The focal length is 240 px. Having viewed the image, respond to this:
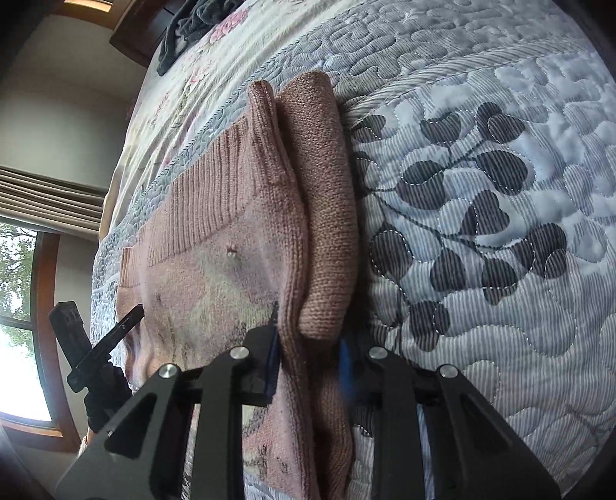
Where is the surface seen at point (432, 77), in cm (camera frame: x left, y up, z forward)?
(-6.8, 9.7, 9.1)

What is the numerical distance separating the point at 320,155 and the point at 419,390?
108mm

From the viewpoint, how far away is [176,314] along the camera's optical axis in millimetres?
179

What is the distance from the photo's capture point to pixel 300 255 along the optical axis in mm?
101

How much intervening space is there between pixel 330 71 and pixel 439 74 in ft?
0.299

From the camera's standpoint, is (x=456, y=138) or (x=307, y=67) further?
(x=307, y=67)

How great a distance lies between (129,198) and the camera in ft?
1.623

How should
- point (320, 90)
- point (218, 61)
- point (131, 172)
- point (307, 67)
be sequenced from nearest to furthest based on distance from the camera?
point (320, 90), point (307, 67), point (218, 61), point (131, 172)

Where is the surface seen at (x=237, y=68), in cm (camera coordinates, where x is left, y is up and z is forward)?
(10.9, 27.9, 26.6)

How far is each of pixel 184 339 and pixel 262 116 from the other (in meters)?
0.185

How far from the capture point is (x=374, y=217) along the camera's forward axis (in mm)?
106

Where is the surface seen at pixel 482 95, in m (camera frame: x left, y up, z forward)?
(-0.084, 0.077, 0.072)

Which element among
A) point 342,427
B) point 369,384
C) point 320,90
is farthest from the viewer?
point 320,90

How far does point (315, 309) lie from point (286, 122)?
10.3cm

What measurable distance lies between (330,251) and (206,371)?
6.7 centimetres

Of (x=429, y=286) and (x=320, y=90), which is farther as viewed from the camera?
(x=320, y=90)

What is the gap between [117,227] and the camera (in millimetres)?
514

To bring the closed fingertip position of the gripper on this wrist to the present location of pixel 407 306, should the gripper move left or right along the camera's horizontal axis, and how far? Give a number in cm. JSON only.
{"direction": "right", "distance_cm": 3.8}

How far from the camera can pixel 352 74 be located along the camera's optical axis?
130mm

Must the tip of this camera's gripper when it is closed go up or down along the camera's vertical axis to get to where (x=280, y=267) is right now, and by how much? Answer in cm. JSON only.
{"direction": "up", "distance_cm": 3.0}

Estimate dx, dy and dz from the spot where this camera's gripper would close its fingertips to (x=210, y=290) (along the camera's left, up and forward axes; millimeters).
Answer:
(70, 10, 24)

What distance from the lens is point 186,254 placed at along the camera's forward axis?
172mm

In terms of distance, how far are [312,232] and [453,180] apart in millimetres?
66

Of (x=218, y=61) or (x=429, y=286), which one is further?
(x=218, y=61)

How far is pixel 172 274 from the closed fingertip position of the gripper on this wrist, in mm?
135

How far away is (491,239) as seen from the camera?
7.0 centimetres

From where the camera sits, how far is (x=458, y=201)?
0.264ft
